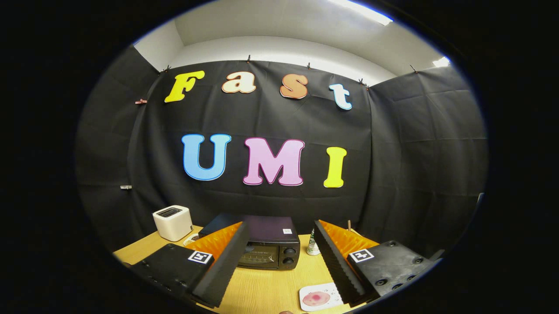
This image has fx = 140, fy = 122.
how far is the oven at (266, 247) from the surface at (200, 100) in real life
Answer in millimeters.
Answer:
~1034 mm
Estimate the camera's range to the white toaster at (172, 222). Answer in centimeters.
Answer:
~46 cm
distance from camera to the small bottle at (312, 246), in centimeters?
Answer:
~51 cm
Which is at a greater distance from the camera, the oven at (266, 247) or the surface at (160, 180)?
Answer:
The surface at (160, 180)
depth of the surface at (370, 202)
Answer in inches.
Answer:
~38 in
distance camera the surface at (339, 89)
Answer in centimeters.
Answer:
~105 cm
